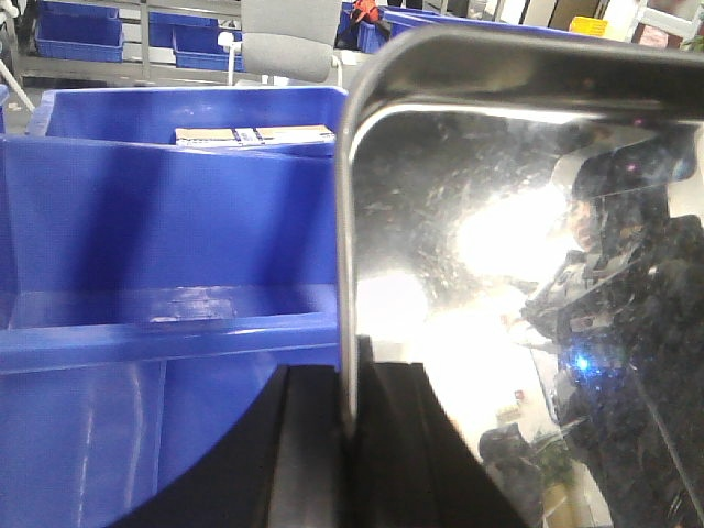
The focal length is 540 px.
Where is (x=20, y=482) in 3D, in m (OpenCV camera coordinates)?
(-0.175, 0.133, 0.301)

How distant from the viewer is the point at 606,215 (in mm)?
191

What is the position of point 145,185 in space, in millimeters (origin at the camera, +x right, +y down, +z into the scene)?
(-196, -57, 556)

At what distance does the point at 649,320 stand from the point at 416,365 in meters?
0.125

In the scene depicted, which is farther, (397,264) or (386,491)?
(397,264)

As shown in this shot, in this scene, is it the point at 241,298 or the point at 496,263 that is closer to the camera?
the point at 496,263

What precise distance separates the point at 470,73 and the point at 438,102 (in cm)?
1.3

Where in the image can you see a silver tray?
(495,219)

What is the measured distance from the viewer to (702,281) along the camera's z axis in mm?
203

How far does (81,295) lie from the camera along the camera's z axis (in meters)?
0.579

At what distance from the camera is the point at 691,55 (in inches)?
7.10

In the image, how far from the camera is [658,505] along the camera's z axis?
0.655ft

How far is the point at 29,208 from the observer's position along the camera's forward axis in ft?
1.723

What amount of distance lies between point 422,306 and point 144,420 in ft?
0.742

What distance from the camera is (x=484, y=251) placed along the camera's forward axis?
0.576ft

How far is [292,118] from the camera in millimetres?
850

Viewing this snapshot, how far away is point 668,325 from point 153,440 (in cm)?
28.1
